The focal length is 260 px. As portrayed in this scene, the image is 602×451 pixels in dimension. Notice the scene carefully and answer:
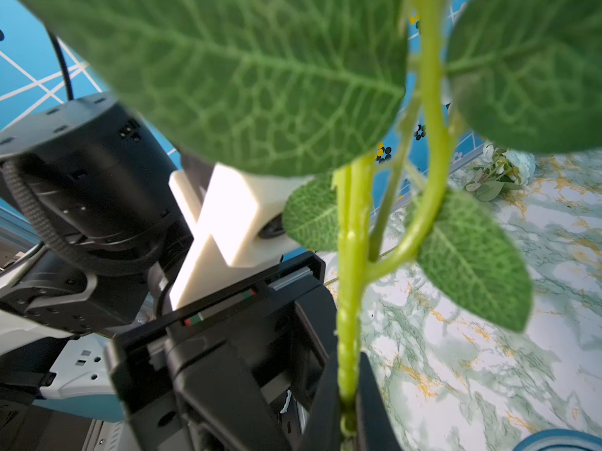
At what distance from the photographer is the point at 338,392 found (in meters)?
0.07

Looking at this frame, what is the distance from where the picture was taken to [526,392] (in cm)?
30.9

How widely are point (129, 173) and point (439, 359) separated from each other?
17.74 inches

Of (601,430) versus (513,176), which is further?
(513,176)

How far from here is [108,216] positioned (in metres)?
0.15

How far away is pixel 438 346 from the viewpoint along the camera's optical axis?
39.8 centimetres

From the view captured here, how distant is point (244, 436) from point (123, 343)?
0.198 feet

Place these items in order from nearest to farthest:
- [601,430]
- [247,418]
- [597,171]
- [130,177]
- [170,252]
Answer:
[247,418] < [130,177] < [170,252] < [601,430] < [597,171]

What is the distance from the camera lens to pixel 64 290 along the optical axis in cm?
18.4

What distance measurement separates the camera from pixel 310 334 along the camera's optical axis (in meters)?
0.12

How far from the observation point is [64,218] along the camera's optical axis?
0.15m

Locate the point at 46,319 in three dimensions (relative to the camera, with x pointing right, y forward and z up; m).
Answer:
(-0.166, 0.201, -0.058)

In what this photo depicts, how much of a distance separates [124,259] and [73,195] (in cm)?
5.3

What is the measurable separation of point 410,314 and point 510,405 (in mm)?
176

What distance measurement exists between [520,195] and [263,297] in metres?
0.57

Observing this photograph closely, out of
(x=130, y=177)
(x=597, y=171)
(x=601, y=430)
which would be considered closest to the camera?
(x=130, y=177)

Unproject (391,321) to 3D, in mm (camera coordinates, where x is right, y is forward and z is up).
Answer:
(171, 465, -167)

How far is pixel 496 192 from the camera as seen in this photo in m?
0.49

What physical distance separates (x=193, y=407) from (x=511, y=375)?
1.391ft

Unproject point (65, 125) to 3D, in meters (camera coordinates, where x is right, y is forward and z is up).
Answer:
(-0.102, 0.131, 0.041)

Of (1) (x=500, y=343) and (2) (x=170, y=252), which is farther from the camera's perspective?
(1) (x=500, y=343)

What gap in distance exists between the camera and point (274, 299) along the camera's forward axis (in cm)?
13.4

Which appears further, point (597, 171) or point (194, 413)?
point (597, 171)
